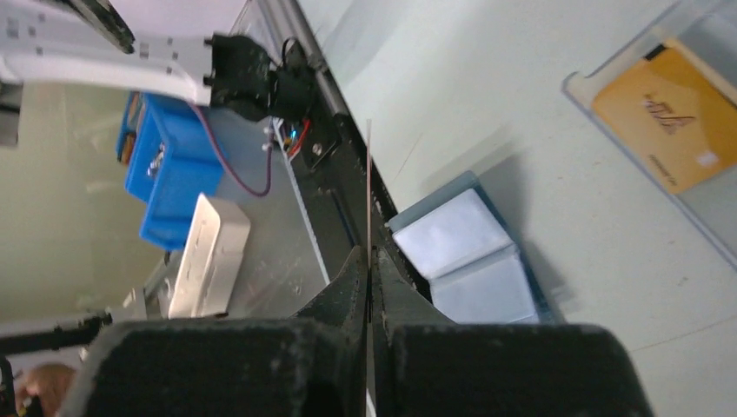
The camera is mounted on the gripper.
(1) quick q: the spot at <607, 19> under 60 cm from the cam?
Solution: Yes
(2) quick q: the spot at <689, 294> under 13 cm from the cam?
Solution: No
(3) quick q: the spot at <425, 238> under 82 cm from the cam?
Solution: Yes
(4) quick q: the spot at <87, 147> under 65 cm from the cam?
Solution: No
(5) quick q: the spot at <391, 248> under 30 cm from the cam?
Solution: No
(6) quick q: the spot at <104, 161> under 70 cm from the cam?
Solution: No
